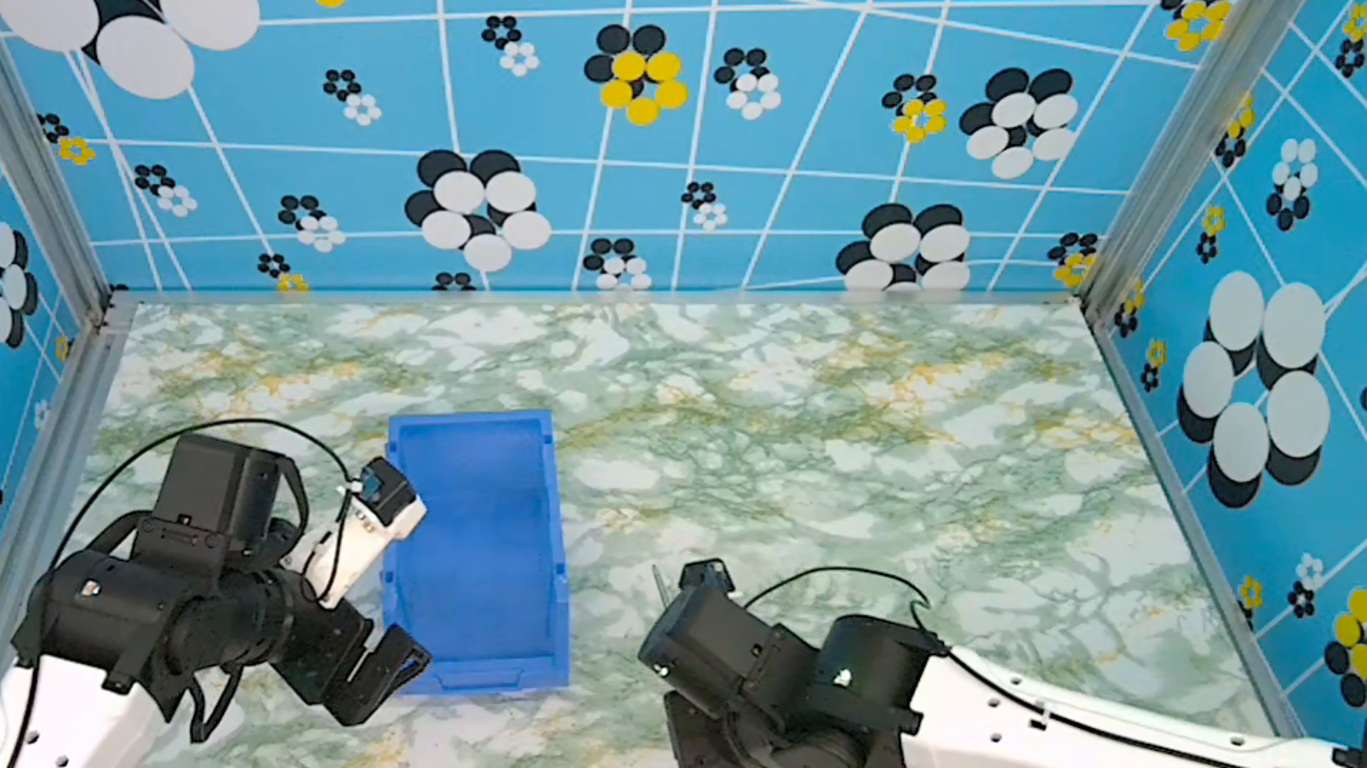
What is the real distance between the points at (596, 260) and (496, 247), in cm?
11.9
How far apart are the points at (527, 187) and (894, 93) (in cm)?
39.0
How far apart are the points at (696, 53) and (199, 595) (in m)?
0.75
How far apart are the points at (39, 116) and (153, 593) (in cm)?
75.8
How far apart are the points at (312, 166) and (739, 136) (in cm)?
45.7
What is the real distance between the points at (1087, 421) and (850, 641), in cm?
68.7
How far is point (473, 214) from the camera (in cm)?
118.5
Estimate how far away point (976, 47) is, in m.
1.01
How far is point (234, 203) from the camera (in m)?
1.17
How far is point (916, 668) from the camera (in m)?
0.55
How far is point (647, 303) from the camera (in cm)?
123.6
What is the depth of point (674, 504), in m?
1.05
